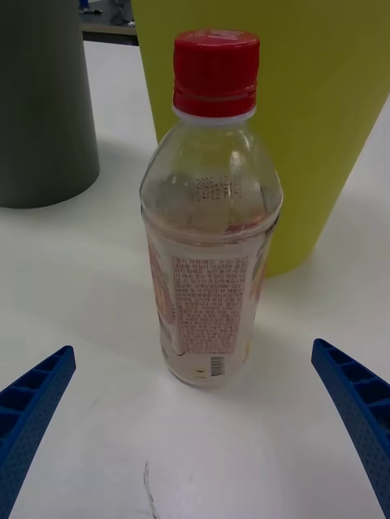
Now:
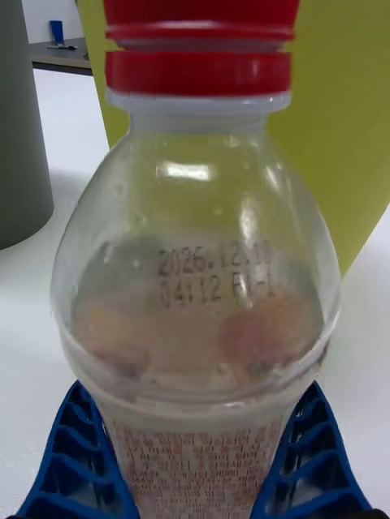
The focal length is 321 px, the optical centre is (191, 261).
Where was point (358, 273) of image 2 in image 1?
[352, 220]
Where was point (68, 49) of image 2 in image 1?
[95, 14]
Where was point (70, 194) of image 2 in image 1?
[111, 157]
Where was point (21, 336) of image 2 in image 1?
[86, 262]
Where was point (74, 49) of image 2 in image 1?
[100, 13]
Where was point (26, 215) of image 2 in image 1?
[80, 174]
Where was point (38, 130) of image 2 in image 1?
[89, 104]
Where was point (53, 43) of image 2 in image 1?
[78, 7]
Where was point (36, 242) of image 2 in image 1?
[88, 197]
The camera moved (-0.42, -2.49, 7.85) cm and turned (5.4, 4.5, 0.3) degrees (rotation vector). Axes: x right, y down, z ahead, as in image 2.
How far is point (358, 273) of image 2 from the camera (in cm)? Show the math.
Match in image 1: (352, 220)
Lens distortion: small
Corrected for the turn = (352, 220) rotated by (-5.4, -4.5, -0.3) degrees = (320, 251)
Disparity in x = 320 - 358 = -38 px
Pixels from centre = 320 - 191 = 129 px
Depth = (focal length * move right - pixels from centre * move ahead) / disparity = (321 * (-0.42) - 129 * 7.85) / (-38) = (-134.82 - 1012.65) / (-38) = -1147.47 / (-38) = 30.2 cm
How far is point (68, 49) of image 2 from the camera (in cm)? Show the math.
Match in image 1: (95, 14)
Lens distortion: too large to triangulate
Depth by eye ≈ 177.6 cm
